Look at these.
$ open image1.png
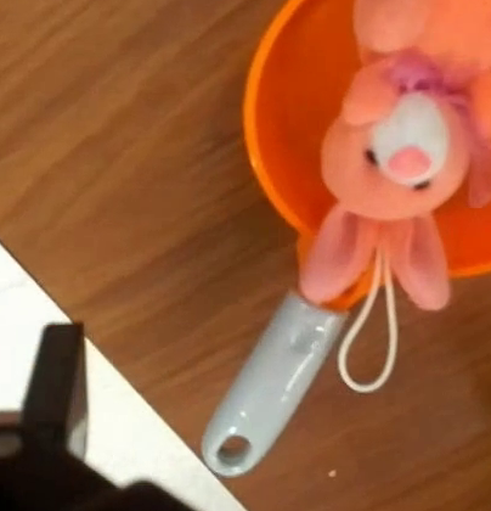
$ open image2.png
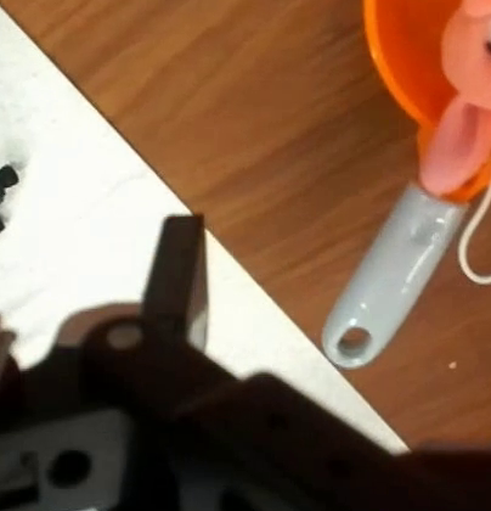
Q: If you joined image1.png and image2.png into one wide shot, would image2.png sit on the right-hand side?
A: no
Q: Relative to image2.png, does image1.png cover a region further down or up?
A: up
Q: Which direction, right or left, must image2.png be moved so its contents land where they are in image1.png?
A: left
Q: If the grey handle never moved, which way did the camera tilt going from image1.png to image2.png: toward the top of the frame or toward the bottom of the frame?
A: toward the bottom of the frame
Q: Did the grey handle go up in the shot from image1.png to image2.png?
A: yes
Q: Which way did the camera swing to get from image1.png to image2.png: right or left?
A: left
